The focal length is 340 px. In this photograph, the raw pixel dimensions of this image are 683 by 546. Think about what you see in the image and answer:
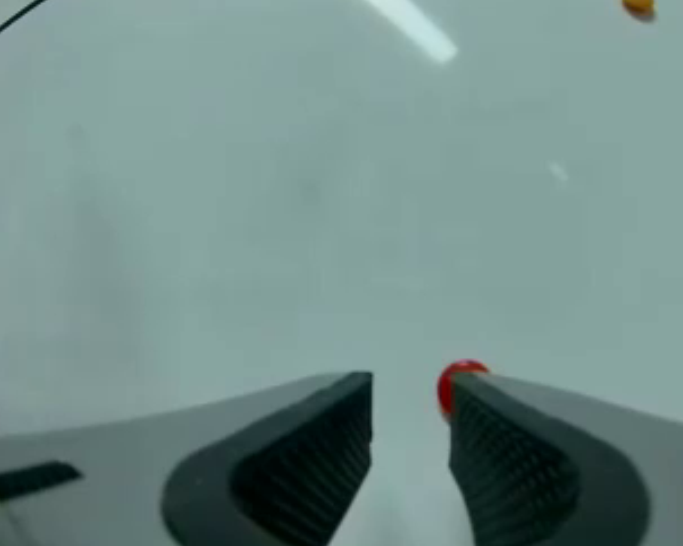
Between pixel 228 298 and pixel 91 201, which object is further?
pixel 91 201

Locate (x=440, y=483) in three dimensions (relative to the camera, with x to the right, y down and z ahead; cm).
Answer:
(4.9, 11.7, 17.2)

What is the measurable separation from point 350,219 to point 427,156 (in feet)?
0.194

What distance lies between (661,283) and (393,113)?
7.66 inches

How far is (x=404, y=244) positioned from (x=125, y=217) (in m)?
0.204

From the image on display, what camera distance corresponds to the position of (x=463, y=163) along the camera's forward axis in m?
0.181

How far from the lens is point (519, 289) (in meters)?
0.169

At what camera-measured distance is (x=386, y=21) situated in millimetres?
200

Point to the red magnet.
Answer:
(445, 386)

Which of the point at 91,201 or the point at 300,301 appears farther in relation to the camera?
the point at 91,201

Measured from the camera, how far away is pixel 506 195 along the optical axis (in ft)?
0.569

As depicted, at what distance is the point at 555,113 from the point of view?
16.7 cm

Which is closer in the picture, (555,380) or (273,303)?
(555,380)

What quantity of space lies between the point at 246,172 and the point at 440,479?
0.214 meters

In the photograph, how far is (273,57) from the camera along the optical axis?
22.0 centimetres

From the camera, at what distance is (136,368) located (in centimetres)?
22.5

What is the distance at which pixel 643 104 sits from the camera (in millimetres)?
150

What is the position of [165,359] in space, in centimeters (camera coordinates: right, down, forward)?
(-11.4, 5.8, 21.9)
